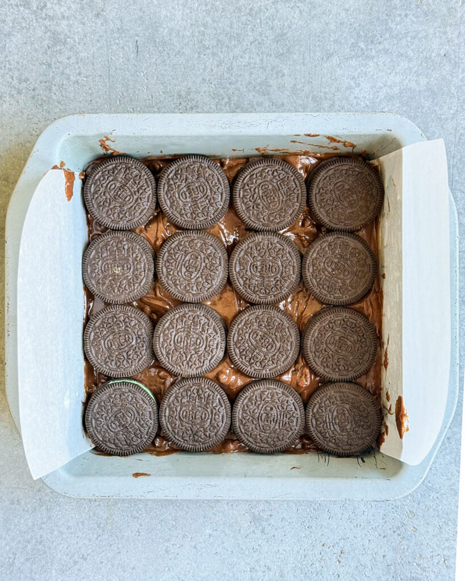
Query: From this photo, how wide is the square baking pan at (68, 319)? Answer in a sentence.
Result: The physical width of the square baking pan at (68, 319) comes out to 25.2 cm.
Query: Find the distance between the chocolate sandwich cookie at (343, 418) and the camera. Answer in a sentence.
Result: Along the camera's viewing axis, the chocolate sandwich cookie at (343, 418) is 36.7 cm out.
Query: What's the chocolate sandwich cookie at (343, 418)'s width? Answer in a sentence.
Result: The width of the chocolate sandwich cookie at (343, 418) is 4.6 cm.
